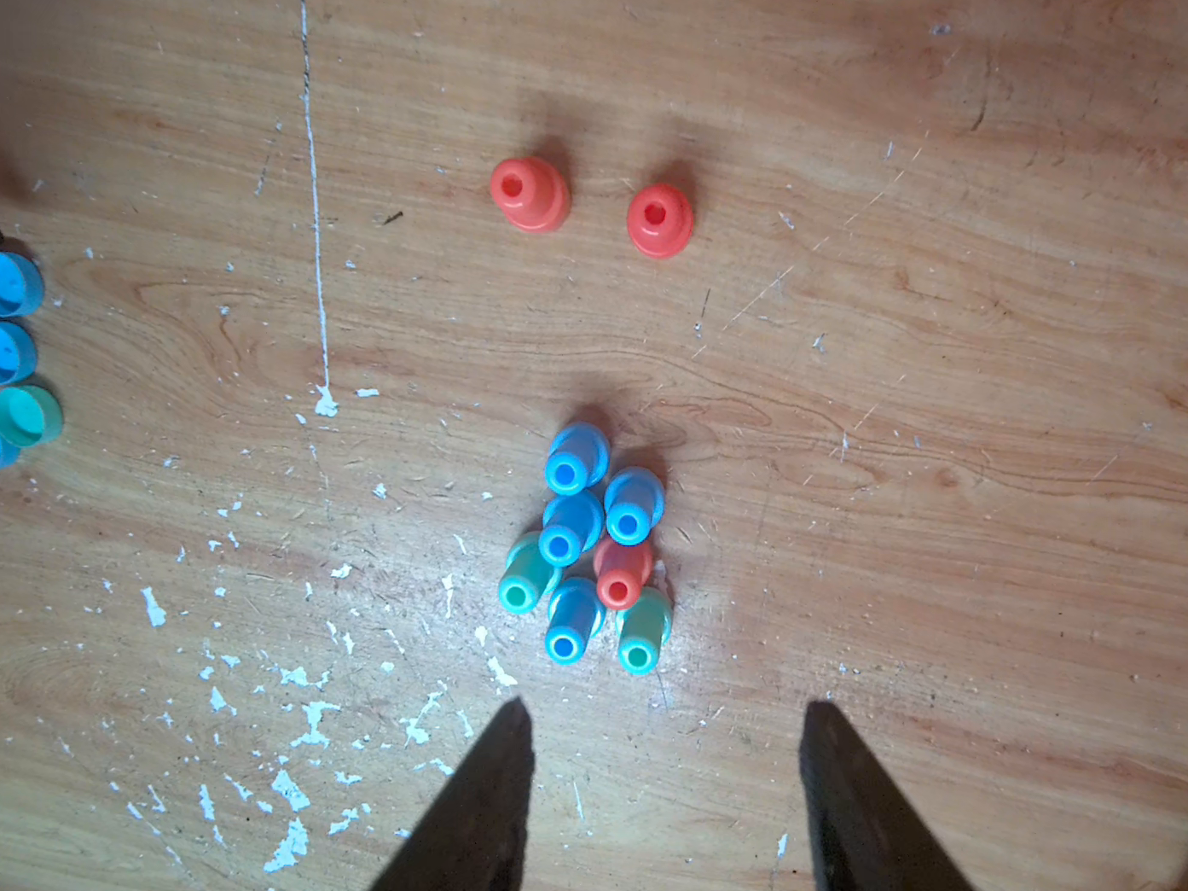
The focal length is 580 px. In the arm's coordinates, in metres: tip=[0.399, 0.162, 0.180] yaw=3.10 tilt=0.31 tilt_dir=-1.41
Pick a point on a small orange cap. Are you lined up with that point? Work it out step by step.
Small orange cap: at (530, 187)
Spot straight below the gripper: (697, 472)
Gap right in the image ≈ -0.060 m
Gap up in the image ≈ 0.106 m
Image right, in the arm's axes = (cos(yaw), sin(yaw)) = (cos(3.10), sin(3.10)) = (-0.999, 0.042)
Image up, in the arm's axes = (-sin(yaw), cos(yaw)) = (-0.042, -0.999)
Move = gap right × image right + gap up × image up = -0.060 × (-0.999, 0.042) + 0.106 × (-0.042, -0.999) = (0.055, -0.108) m
New position = tip + move = (0.399, 0.162) + (0.055, -0.108) = (0.454, 0.054) m
Distance to move = √(0.055² + (-0.108)²) = 0.121 m
Lined up (within 0.02 m)? 0.121 ≥ 0.02, so no
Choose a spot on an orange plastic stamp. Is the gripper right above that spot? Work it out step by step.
Orange plastic stamp: at (621, 561)
Spot straight below the gripper: (697, 472)
Gap right in the image ≈ -0.031 m
Gap up in the image ≈ -0.029 m
Image right, in the arm's axes = (cos(yaw), sin(yaw)) = (cos(3.10), sin(3.10)) = (-0.999, 0.042)
Image up, in the arm's axes = (-sin(yaw), cos(yaw)) = (-0.042, -0.999)
Move = gap right × image right + gap up × image up = -0.031 × (-0.999, 0.042) + (-0.029) × (-0.042, -0.999) = (0.032, 0.028) m
New position = tip + move = (0.399, 0.162) + (0.032, 0.028) = (0.431, 0.190) m
Distance to move = √(0.032² + 0.028²) = 0.043 m
Lined up (within 0.02 m)? 0.043 ≥ 0.02, so no
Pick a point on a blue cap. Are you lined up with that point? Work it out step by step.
Blue cap: at (7, 283)
Spot straight below the gripper: (697, 472)
Gap right in the image ≈ -0.309 m
Gap up in the image ≈ 0.074 m
Image right, in the arm's axes = (cos(yaw), sin(yaw)) = (cos(3.10), sin(3.10)) = (-0.999, 0.042)
Image up, in the arm's axes = (-sin(yaw), cos(yaw)) = (-0.042, -0.999)
Move = gap right × image right + gap up × image up = -0.309 × (-0.999, 0.042) + 0.074 × (-0.042, -0.999) = (0.306, -0.087) m
New position = tip + move = (0.399, 0.162) + (0.306, -0.087) = (0.705, 0.075) m
Distance to move = √(0.306² + (-0.087)²) = 0.318 m
Lined up (within 0.02 m)? 0.318 ≥ 0.02, so no
